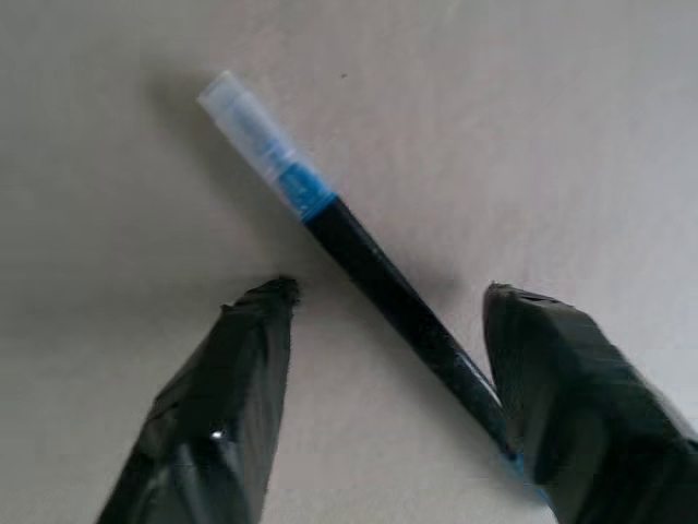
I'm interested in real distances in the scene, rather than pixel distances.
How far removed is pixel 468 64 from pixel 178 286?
0.081 meters

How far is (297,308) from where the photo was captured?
0.100m

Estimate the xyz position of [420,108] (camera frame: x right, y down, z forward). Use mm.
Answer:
(17, -34, 94)

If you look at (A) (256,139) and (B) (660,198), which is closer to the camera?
(A) (256,139)

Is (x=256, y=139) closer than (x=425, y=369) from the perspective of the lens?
Yes

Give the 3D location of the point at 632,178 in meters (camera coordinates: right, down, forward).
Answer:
(0.073, -0.021, 0.106)

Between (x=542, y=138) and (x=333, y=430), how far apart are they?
0.089 meters

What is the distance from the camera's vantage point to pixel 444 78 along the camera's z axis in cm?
9.3

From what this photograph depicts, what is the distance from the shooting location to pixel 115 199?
0.291ft

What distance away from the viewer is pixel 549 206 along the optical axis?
0.341ft

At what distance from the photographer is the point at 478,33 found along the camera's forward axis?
0.092 m

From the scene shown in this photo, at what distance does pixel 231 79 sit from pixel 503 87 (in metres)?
0.060

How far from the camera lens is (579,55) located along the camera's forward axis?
9.7 centimetres

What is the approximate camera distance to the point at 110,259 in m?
0.092

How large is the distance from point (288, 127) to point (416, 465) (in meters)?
0.093

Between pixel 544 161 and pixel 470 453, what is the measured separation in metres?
0.079

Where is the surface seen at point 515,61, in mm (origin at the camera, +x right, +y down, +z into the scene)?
(39, -45, 95)

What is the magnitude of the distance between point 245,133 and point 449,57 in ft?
0.155

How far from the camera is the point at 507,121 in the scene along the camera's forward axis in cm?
9.8

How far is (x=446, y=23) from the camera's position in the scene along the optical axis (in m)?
0.090

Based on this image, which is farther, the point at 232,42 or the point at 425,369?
the point at 425,369
